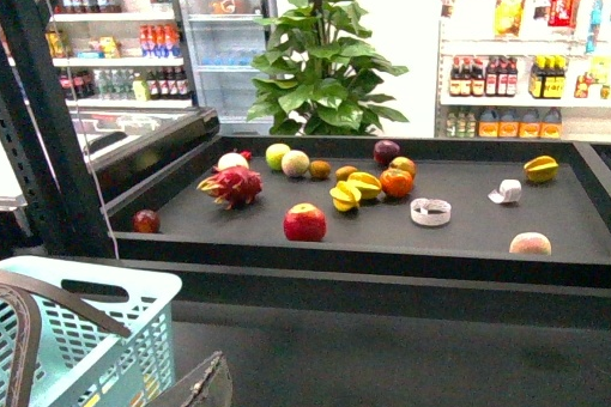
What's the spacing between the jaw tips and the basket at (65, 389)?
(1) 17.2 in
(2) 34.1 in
(1)
